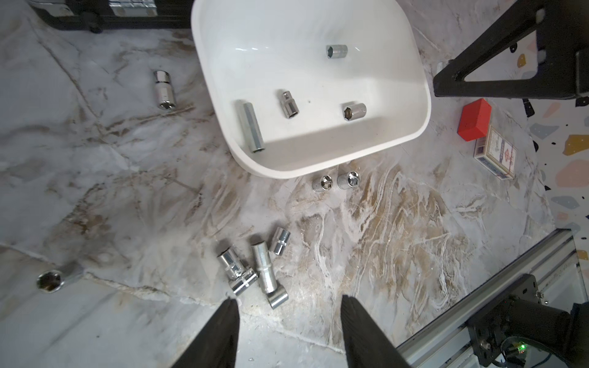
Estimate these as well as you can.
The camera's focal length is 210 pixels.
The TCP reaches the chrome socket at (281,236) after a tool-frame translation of 1.1 cm to the left, 5.1 cm down and 11.3 cm forward.
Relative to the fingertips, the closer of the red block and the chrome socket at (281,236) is the chrome socket.
